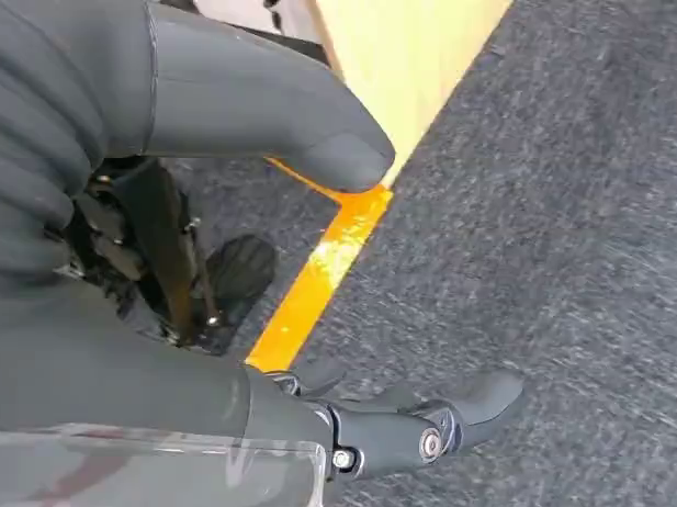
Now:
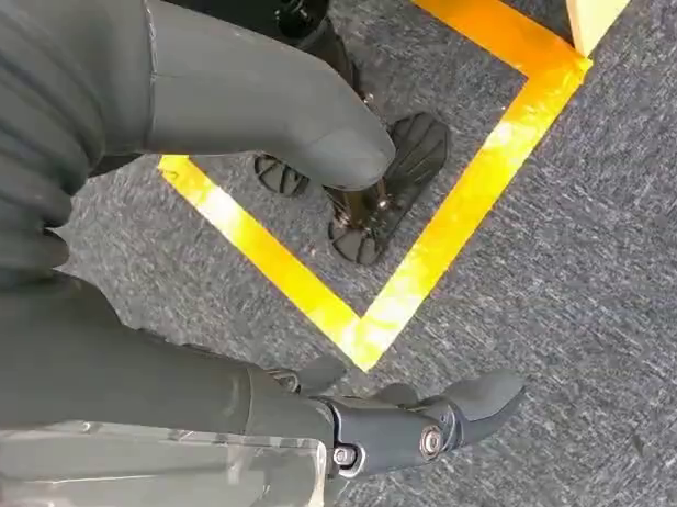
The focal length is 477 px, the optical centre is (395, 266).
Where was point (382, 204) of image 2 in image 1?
[212, 321]
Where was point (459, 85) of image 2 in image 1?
[282, 211]
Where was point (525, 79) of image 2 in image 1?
[339, 206]
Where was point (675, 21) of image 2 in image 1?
[447, 165]
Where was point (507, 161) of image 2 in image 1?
[329, 276]
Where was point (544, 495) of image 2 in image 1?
out of view
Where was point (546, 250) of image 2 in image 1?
[370, 352]
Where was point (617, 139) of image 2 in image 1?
[417, 254]
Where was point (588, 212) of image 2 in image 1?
[402, 315]
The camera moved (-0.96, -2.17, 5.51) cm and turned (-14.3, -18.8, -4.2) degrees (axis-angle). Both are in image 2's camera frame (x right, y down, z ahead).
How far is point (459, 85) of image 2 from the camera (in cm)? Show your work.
Match in image 1: (282, 211)
Lens distortion: small
With the camera's turn undone = (282, 211) rotated by (14.3, 18.8, 4.2) degrees = (448, 83)
Disparity in x = 448 - 459 = -11 px
Pixels from centre = 448 - 395 = 53 px
Depth = (focal length · move right - pixels from centre · move ahead) / disparity = (477 · (-0.96) - 53 · 5.51) / (-11) = (-457.92 - 292.03) / (-11) = -749.95 / (-11) = 68.2 cm
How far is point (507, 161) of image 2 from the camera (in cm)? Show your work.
Match in image 1: (329, 276)
Lens distortion: small
With the camera's turn undone = (329, 276) rotated by (14.3, 18.8, 4.2) degrees = (492, 154)
Disparity in x = 492 - 507 = -15 px
Pixels from centre = 492 - 395 = 97 px
Depth = (focal length · move right - pixels from centre · move ahead) / disparity = (477 · (-0.96) - 97 · 5.51) / (-15) = (-457.92 - 534.47) / (-15) = -992.39 / (-15) = 66.2 cm
